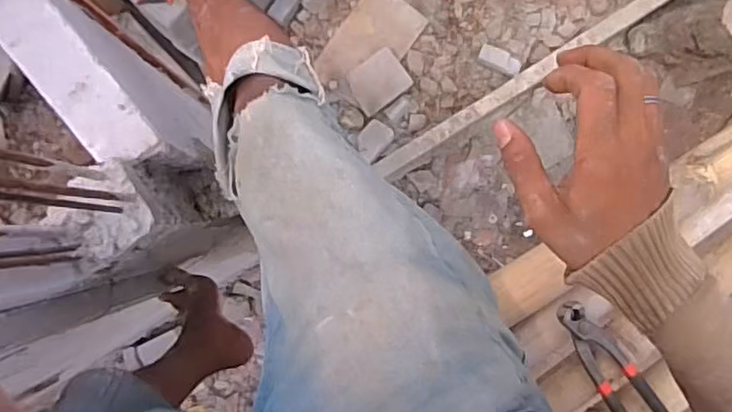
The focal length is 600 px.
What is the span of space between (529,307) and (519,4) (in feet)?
7.381

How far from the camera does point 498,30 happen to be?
100.99 inches

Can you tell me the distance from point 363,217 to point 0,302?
0.346 meters

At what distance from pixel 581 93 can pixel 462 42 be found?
7.682ft

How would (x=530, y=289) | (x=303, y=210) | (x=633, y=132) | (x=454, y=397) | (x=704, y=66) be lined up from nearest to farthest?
(x=633, y=132), (x=454, y=397), (x=303, y=210), (x=530, y=289), (x=704, y=66)

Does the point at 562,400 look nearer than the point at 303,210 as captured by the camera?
No

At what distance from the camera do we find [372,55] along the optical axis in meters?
2.501

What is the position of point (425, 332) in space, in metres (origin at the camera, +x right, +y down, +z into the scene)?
(0.047, 0.100, 0.466)

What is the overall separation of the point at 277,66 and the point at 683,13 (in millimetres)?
2373

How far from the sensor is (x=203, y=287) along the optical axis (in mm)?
1063

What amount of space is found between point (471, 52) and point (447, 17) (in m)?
0.177

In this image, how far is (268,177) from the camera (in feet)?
1.789

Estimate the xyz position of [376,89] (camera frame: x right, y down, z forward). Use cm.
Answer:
(5.0, -48.5, 252.4)

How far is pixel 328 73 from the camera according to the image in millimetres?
2516

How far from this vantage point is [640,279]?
1.122ft

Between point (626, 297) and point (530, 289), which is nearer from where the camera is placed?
point (626, 297)

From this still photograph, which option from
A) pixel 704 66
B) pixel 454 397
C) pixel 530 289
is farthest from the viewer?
pixel 704 66

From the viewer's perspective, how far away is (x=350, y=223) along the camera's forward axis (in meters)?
0.514

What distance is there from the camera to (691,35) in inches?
92.90

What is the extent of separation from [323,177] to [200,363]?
519mm

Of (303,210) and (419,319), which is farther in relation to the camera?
(303,210)

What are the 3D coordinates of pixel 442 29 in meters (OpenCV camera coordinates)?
(0.334, -0.751, 2.554)

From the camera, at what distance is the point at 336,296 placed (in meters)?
0.492
